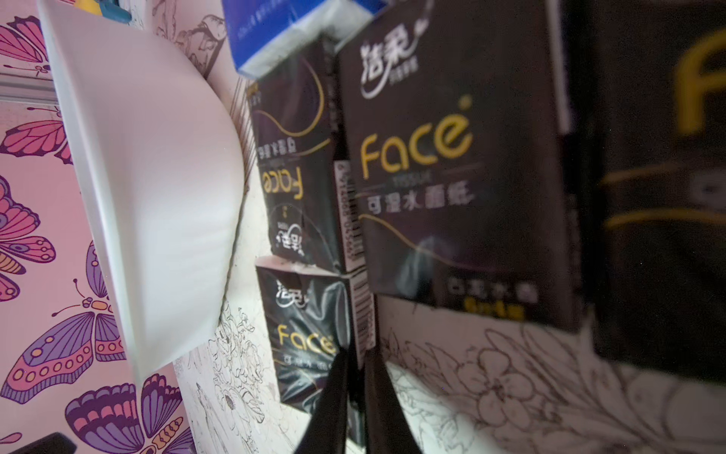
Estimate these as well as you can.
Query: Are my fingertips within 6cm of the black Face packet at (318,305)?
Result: yes
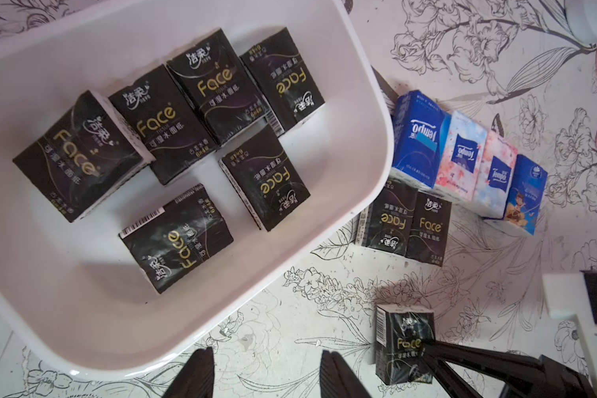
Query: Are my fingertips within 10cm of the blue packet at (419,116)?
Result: no
